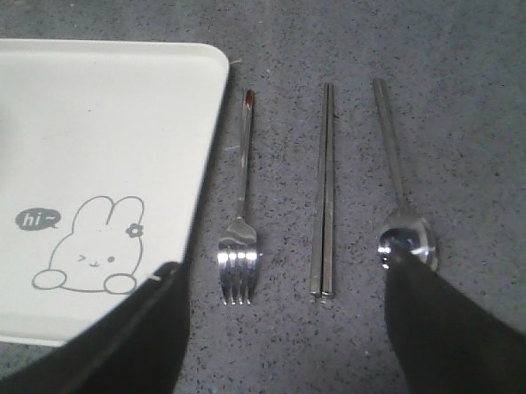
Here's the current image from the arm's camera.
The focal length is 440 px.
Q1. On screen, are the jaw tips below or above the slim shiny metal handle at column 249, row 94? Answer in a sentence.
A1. In the 2D image, the jaw tips are below the slim shiny metal handle at column 249, row 94.

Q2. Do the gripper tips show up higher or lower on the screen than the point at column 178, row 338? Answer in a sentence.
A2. The gripper tips are higher in the picture.

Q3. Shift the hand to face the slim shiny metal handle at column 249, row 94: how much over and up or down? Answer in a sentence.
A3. That's 1.2 inches to the left and 0.1 inches up.

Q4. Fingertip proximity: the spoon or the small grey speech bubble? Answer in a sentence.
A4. The closer one is the spoon.

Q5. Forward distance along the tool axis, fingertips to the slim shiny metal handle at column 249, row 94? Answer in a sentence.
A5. The slim shiny metal handle at column 249, row 94 is 10.7 inches ahead.

